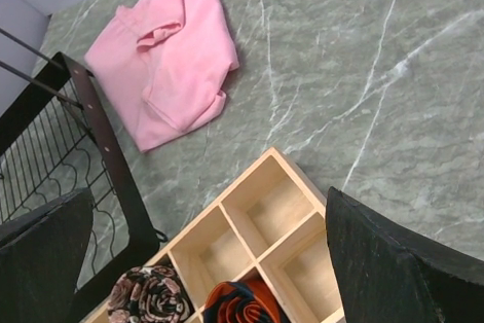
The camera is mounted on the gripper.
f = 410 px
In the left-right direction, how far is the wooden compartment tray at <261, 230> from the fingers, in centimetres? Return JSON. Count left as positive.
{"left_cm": -4.7}
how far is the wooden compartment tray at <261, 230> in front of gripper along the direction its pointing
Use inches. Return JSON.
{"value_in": 4.9}
